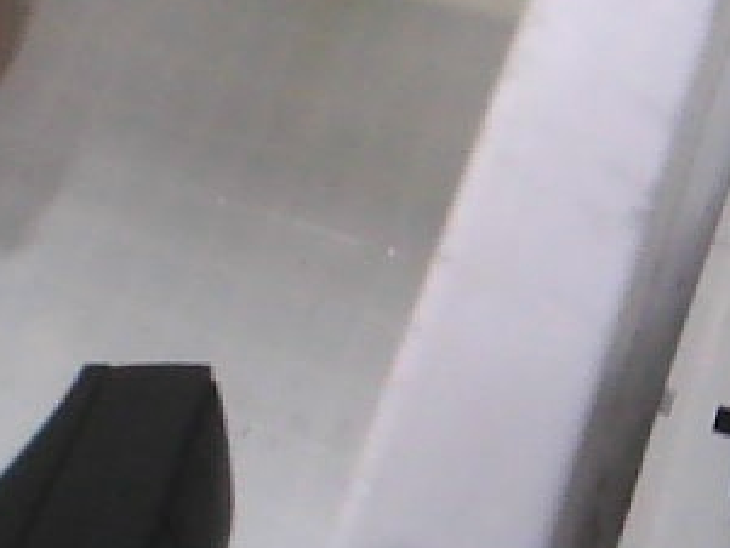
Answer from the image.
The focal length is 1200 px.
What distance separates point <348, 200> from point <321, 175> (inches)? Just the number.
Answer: 0.4
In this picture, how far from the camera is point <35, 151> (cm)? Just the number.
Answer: 37.4
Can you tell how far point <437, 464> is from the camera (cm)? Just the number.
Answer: 9.6
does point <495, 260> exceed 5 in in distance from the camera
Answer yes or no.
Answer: No
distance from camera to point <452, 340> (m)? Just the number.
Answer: 0.099
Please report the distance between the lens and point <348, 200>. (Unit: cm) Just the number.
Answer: 33.0
